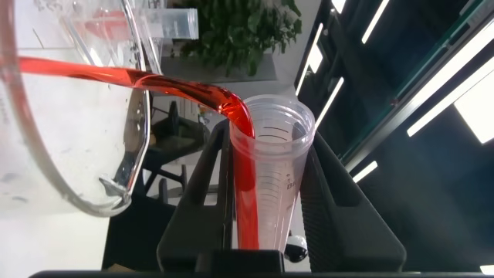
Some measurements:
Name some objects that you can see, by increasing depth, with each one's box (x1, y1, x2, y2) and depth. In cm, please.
black chair: [134, 101, 210, 195], 256.6 cm
green potted plant: [174, 0, 302, 76], 267.1 cm

